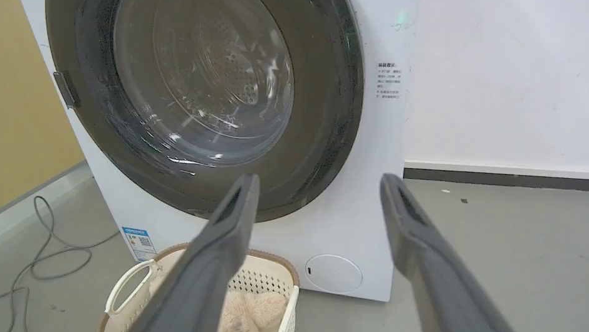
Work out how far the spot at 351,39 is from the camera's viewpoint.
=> 13.8in
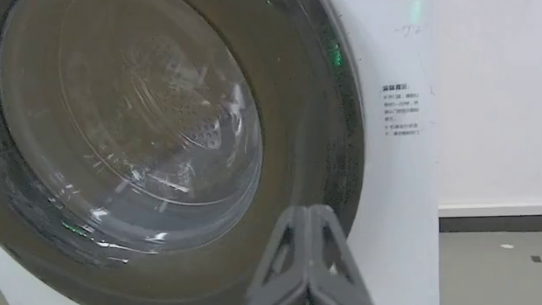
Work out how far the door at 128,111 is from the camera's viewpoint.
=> 20.5in
